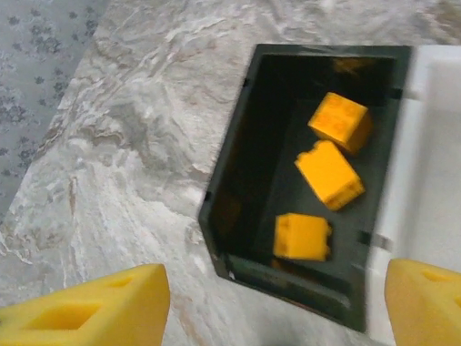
Which way, left or right, is the correct direction to pan the camera to centre the yellow brick seen at <325, 168>?
A. right
B. left
-> A
When carrying the orange-yellow lego seen at <301, 234> past obstacles, does the arm need less clearance than with the black bin seen at <256, 184>?
A. yes
B. no
-> A
Shooting from very close at one fixed distance, which of the orange-yellow lego seen at <301, 234> or the black bin seen at <256, 184> would need fewer photos stitched together to cover all of it?
A. the black bin
B. the orange-yellow lego
-> B
Would pulling the orange-yellow lego seen at <301, 234> to the right bring it closer to the centre of the photo?
A. no
B. yes
-> A
Looking from the bottom of the picture upward, is the orange-yellow lego seen at <301, 234> seen earlier than the yellow brick seen at <325, 168>?
A. yes
B. no
-> A
